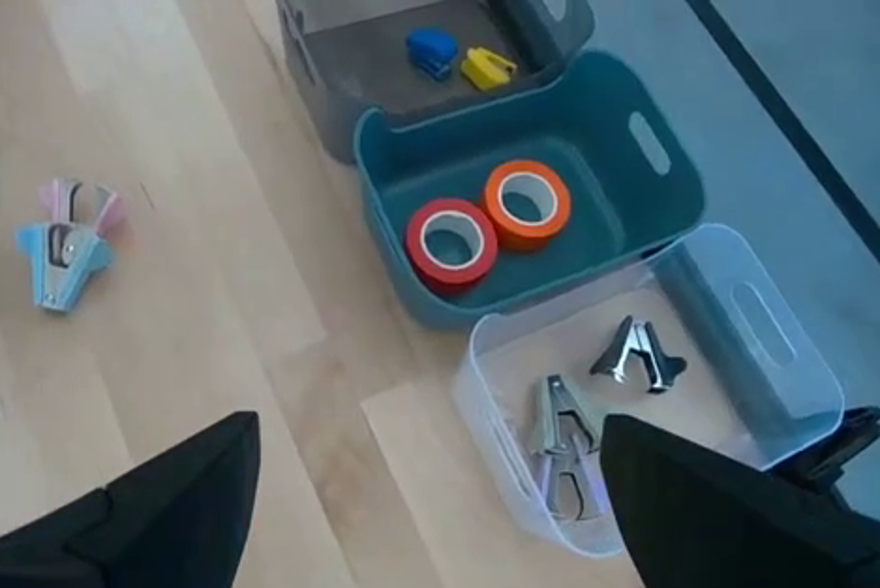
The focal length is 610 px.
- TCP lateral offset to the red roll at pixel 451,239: 39 millimeters to the right
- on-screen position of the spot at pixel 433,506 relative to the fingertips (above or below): below
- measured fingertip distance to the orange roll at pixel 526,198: 364 millimeters
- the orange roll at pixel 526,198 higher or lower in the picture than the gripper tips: higher
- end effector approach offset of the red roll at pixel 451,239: 330 millimeters
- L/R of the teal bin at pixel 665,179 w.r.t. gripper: right
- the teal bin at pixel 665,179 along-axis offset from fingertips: 320 millimeters
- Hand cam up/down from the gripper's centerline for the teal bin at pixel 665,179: up
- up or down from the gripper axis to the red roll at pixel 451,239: down
